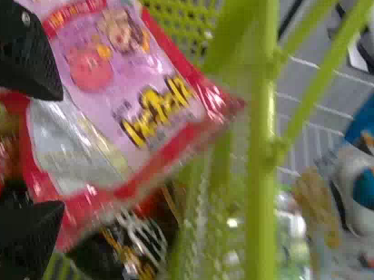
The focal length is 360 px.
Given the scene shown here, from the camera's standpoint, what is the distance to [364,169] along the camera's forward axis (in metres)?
0.418

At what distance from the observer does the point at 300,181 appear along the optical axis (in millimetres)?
544

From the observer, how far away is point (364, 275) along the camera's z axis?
404mm

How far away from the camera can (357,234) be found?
40.7 cm

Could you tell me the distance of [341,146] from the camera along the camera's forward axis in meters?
0.480

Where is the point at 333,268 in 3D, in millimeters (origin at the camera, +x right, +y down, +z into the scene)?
(184, 162, 441)

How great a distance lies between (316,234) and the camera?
1.553ft

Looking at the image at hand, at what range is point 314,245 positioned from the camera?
18.66 inches

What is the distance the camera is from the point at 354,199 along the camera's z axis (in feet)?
1.371

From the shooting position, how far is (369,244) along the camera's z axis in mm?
394
